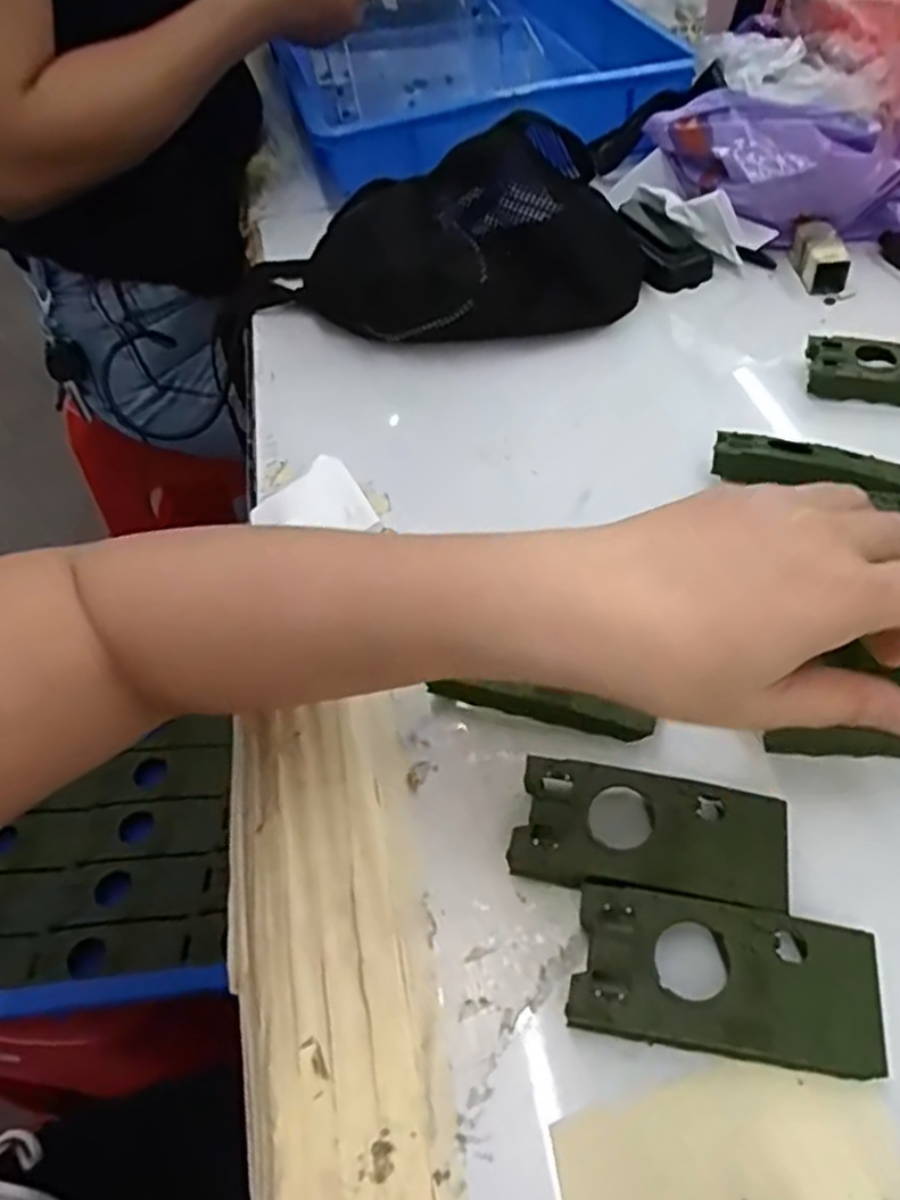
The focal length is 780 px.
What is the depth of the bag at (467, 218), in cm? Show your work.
Opposite edges: (234, 335), (593, 162)
Physical span ~ 27.8 cm
Apparent span = sqrt((593 - 234)**2 + (335 - 162)**2) = 399 px
Distance from the camera = focal length * physical span / apparent span = 780 * 27.8 / 399 = 54.3 cm
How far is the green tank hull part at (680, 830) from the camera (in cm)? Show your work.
Opposite edges: (512, 833), (787, 867)
Physical span ~ 10.9 cm
Apparent span = sqrt((787 - 512)**2 + (867 - 833)**2) = 277 px
Distance from the camera = focal length * physical span / apparent span = 780 * 10.9 / 277 = 30.7 cm
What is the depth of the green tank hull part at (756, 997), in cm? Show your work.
Opposite edges: (571, 979), (884, 1036)
Physical span ~ 11.1 cm
Apparent span = sqrt((884 - 571)**2 + (1036 - 979)**2) = 318 px
Distance from the camera = focal length * physical span / apparent span = 780 * 11.1 / 318 = 27.2 cm
